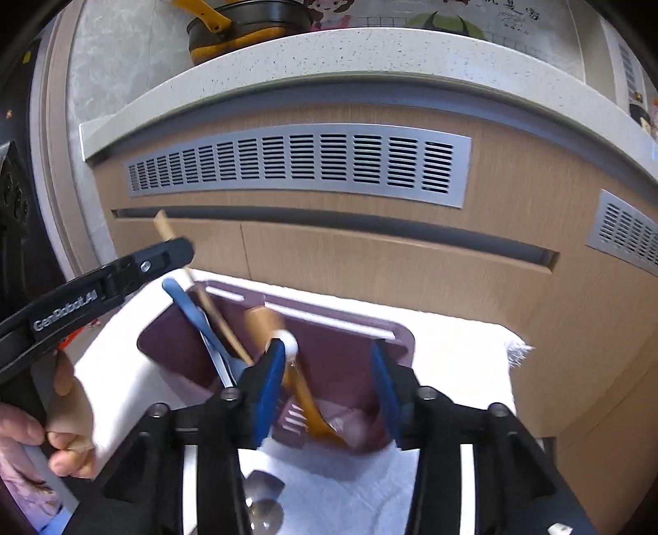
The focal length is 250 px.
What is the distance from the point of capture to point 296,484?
0.154 metres

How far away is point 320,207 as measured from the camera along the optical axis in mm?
294

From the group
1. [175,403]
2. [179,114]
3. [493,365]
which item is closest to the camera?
[175,403]

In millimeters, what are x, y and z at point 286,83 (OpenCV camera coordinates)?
(-45, -209, 208)

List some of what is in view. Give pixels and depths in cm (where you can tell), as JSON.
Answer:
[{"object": "speckled countertop", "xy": [330, 53]}, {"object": "amber-handled utensil", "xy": [303, 395]}, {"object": "white towel", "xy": [452, 340], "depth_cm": 27.8}, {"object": "maroon utensil holder", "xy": [349, 340], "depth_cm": 16.5}, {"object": "thin wooden stick", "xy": [205, 301], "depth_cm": 19.5}, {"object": "grey vent grille", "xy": [299, 165], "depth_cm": 27.2}]

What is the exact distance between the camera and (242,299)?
0.190 metres

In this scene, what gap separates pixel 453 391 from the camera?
0.219 meters

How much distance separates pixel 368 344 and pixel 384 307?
182mm

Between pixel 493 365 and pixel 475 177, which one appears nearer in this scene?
pixel 475 177

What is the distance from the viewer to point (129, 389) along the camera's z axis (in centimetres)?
20.9

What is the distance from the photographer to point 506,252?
0.825 feet

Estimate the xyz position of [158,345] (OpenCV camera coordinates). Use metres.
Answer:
(-0.133, 0.052, 0.163)

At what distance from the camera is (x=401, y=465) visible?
16.4 cm

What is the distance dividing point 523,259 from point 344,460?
0.299m

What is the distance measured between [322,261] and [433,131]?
0.212m

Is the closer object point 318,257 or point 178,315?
point 178,315

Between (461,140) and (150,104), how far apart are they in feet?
1.392

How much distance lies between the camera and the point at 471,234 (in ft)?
0.840
